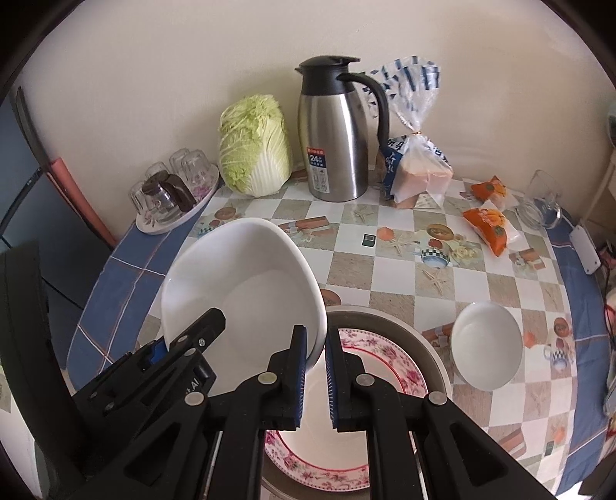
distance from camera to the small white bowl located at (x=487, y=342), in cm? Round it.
Around 24 cm.
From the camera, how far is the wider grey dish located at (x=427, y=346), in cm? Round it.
Looks like 22 cm.
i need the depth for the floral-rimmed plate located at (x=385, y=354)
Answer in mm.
238 mm from the camera.
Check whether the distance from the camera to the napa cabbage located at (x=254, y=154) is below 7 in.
no
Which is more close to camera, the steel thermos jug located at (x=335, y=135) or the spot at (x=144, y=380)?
the spot at (x=144, y=380)
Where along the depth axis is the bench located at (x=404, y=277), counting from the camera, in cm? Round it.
The camera is 34 cm from the bench located at (x=404, y=277).
